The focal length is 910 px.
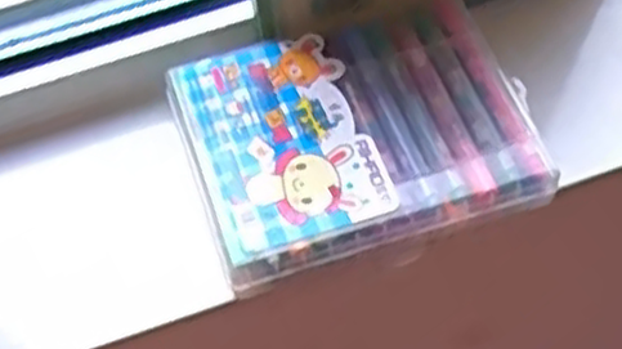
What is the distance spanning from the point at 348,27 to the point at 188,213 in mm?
153

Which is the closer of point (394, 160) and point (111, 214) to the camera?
point (394, 160)

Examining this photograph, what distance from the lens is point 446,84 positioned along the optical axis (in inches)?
18.28

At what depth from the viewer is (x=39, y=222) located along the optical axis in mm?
522

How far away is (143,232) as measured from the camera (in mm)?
555

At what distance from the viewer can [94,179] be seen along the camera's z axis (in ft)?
1.690

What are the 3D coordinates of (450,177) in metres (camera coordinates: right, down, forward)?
(0.065, 0.001, 0.426)

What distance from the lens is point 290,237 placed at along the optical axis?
0.413 m

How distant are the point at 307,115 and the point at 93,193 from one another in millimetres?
148

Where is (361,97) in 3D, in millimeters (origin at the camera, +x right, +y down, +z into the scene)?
(25, -39, 460)

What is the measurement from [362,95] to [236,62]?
0.068 m

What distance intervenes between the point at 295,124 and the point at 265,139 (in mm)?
17

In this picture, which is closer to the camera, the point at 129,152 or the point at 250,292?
the point at 250,292

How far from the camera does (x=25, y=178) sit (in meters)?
0.498

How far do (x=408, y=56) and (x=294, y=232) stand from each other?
12.1 centimetres

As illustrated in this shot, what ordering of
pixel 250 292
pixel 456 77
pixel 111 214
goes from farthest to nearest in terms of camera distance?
pixel 111 214, pixel 456 77, pixel 250 292

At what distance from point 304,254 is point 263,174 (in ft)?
0.147

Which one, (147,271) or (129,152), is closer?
(129,152)

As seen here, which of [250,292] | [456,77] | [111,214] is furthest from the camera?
[111,214]

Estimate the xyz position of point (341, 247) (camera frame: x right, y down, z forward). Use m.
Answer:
(0.014, 0.034, 0.421)

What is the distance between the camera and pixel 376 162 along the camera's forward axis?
1.432 feet

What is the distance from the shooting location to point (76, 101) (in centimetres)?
47.1

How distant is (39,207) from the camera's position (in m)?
0.515
